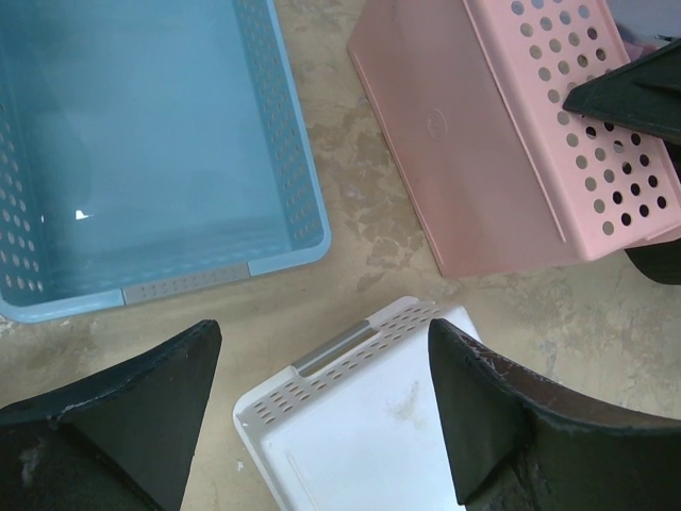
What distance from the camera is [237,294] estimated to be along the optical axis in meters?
0.36

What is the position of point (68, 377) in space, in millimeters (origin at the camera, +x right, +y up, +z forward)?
(-209, -89, 308)

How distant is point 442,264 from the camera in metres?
0.42

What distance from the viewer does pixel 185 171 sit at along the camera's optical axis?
358 mm

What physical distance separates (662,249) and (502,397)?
56.9 centimetres

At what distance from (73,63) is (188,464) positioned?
360 millimetres

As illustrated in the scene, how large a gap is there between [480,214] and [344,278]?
0.14 m

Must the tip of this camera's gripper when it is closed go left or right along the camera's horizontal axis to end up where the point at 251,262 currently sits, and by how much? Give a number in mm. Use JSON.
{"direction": "left", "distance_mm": 57}

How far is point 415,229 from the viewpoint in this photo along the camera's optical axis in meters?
0.43

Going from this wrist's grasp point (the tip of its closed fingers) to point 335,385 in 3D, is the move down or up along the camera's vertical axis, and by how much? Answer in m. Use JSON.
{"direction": "down", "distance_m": 0.067}

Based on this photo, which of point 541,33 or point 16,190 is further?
point 16,190

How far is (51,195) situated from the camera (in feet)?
1.05

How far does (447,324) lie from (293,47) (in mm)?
370

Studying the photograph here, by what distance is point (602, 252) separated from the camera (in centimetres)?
25.2

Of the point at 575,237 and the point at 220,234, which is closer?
the point at 575,237

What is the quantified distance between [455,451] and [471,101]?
24.8 centimetres

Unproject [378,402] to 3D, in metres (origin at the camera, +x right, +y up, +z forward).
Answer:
(0.024, -0.104, 0.300)

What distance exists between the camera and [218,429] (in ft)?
1.11

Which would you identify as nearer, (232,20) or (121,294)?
(121,294)

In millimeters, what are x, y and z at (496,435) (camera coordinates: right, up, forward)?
(31, -36, 84)

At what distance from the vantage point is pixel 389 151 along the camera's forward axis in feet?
1.42

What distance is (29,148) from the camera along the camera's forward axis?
0.32 meters

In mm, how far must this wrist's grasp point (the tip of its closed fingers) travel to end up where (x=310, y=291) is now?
236

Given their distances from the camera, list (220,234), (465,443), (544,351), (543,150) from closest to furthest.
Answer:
(465,443) → (543,150) → (220,234) → (544,351)

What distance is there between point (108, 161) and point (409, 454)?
0.33 meters

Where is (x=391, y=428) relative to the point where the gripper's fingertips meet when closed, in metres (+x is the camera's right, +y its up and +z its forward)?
(0.041, -0.099, 0.153)

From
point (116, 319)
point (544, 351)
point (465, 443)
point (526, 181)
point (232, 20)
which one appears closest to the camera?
point (465, 443)
